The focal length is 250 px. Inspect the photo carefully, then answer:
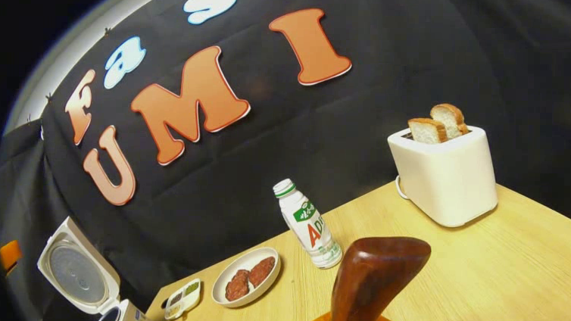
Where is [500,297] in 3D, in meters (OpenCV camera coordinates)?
(0.225, 0.159, 0.141)

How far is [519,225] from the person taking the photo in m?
0.215

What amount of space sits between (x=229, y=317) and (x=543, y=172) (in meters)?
0.992

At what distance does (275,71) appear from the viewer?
656 mm

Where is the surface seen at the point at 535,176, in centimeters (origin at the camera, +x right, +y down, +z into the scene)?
(79.3, 0.4, 47.8)

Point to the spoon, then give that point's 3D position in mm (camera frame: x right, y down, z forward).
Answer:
(372, 287), at (27, 46, 64)

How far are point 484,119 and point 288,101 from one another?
24.40 inches

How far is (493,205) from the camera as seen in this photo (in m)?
0.271

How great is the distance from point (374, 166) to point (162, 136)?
2.225 ft

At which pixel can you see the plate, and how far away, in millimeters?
(246, 276), 502 millimeters

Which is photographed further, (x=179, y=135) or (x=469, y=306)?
(x=179, y=135)

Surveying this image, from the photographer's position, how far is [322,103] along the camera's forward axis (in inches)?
25.97

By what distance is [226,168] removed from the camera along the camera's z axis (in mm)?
724

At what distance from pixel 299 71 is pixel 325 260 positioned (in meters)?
0.552

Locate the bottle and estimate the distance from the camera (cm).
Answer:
(308,223), 38.2 cm

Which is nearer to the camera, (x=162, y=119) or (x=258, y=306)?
(x=258, y=306)

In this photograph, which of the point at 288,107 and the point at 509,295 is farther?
the point at 288,107

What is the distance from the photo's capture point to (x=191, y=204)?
29.95 inches

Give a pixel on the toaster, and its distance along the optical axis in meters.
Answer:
(445, 169), 0.274 meters

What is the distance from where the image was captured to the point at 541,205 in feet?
0.696

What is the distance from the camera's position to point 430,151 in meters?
0.283
